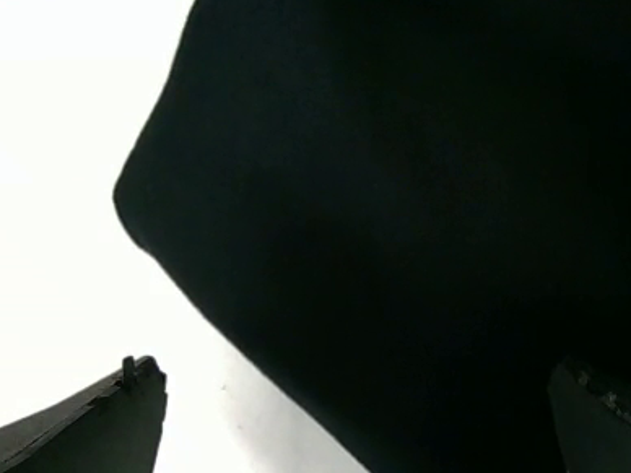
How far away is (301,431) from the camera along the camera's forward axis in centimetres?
20.3

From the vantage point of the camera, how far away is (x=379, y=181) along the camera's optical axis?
6.69 inches

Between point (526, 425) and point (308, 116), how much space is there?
10.1cm

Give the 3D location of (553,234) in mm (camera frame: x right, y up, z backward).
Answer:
(55, 0, -145)

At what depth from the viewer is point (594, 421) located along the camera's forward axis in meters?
0.117

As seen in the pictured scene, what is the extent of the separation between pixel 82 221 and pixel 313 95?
0.128 metres

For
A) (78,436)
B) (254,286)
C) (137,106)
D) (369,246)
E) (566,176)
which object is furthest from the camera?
(137,106)

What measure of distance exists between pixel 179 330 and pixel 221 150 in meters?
0.071

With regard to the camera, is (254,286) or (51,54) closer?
(254,286)

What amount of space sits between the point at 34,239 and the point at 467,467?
0.679 ft

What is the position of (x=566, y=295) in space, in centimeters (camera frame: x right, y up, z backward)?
(5.8, -1.4, -14.5)

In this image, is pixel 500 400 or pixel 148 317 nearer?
pixel 500 400

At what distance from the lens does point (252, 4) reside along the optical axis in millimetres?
189

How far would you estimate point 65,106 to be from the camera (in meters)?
0.264

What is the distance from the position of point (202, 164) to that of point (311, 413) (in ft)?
0.282

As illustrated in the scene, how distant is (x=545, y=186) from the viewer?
0.146 meters

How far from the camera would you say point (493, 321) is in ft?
0.509

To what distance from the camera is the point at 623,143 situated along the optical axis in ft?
0.450

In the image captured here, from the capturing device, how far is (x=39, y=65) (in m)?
0.271

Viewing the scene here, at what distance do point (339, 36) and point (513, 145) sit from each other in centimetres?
5.6

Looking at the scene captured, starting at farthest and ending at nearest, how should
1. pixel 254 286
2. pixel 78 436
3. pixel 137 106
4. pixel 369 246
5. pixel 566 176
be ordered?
pixel 137 106
pixel 254 286
pixel 369 246
pixel 566 176
pixel 78 436

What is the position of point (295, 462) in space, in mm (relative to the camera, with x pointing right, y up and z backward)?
(-7, -73, -205)

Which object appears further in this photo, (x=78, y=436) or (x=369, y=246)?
(x=369, y=246)
